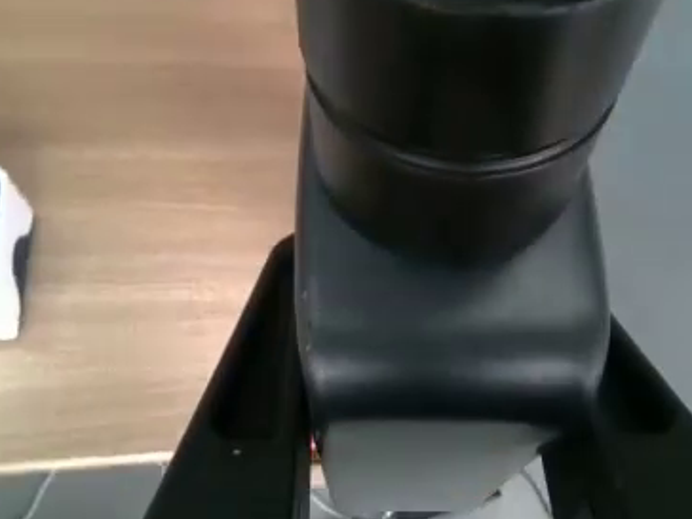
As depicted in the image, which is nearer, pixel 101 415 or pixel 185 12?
pixel 101 415

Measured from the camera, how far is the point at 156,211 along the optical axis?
545mm

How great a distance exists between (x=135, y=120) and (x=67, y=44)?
9.8 centimetres

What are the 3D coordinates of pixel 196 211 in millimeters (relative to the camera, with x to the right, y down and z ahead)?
(-131, -42, 552)

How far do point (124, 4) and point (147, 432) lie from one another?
1.333ft

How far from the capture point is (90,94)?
571mm

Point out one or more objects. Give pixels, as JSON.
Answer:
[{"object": "bottle", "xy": [455, 227]}]

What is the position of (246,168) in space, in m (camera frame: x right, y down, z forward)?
(-0.091, -0.084, 0.579)

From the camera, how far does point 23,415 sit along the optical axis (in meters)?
0.454

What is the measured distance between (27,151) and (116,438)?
26.0 centimetres

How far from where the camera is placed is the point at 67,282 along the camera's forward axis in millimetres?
503

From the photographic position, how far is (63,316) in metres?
0.490

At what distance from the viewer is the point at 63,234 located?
52.0 centimetres

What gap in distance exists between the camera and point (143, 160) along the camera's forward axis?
22.04 inches

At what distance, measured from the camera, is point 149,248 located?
530 millimetres
